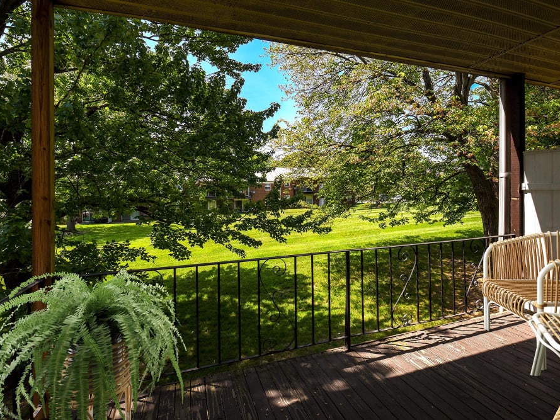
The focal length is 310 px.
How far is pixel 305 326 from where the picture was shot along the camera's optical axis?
459 centimetres

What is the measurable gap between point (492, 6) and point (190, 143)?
3078mm

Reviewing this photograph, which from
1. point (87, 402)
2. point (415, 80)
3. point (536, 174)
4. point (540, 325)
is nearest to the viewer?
point (87, 402)

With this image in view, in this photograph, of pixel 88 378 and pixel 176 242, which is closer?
pixel 88 378

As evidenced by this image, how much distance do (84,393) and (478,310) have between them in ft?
12.2

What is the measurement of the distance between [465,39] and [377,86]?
12.3ft

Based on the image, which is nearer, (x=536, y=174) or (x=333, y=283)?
(x=536, y=174)

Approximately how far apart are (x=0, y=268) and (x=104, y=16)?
267 cm

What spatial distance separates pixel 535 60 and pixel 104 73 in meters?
4.35

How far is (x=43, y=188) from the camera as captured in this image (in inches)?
67.7

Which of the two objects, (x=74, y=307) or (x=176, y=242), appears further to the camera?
(x=176, y=242)

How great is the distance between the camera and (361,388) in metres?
2.00

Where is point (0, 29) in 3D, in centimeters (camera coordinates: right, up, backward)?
(-298, 193, -330)

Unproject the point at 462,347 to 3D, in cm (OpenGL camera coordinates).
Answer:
(149, -112, -248)

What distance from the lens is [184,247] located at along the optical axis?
3924 millimetres

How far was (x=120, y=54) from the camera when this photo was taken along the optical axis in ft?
11.0

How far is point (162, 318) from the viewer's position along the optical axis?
1.21 m

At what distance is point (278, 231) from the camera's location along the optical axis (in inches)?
172

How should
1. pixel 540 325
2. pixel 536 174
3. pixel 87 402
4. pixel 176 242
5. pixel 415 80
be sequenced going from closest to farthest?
pixel 87 402
pixel 540 325
pixel 536 174
pixel 176 242
pixel 415 80

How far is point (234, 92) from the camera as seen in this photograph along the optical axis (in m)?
4.01

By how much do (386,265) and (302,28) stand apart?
641 centimetres

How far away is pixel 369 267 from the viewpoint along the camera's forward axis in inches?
291

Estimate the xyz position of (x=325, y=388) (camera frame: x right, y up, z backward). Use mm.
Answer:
(301, -1184, -2021)
